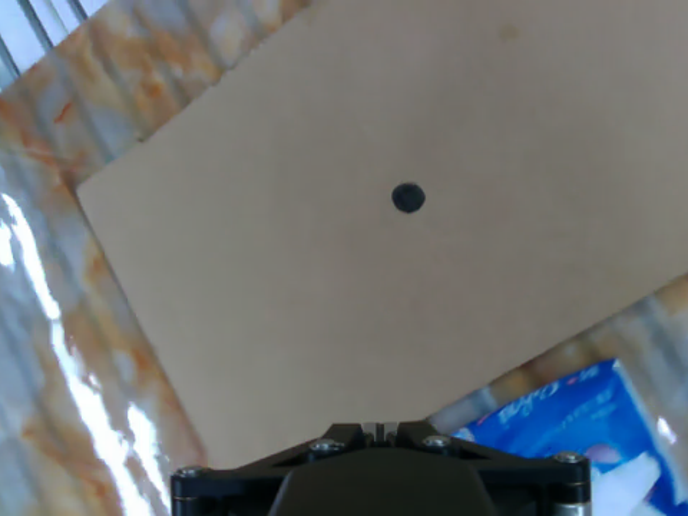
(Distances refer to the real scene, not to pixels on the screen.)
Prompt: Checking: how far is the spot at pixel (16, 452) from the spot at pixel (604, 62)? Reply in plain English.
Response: Estimated: 54.6 cm.

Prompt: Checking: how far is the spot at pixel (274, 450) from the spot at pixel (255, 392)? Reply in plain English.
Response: Estimated: 4.4 cm.

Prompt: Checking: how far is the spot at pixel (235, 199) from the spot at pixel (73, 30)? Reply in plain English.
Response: Estimated: 20.8 cm.

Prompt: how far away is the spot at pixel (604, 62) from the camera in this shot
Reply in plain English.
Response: Roughly 39.9 cm.

